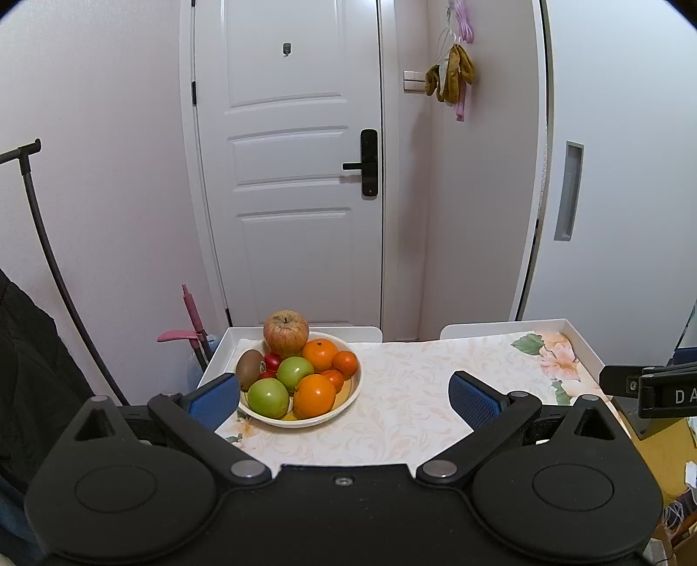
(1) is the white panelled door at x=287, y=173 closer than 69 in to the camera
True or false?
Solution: True.
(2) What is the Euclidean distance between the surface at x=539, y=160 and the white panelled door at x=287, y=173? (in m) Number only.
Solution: 0.997
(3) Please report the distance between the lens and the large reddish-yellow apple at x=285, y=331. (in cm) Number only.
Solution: 46.9
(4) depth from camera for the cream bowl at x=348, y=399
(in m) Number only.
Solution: 0.410
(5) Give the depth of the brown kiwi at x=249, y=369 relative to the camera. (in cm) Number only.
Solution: 44.5
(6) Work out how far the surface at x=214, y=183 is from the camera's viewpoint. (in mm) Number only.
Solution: 1239
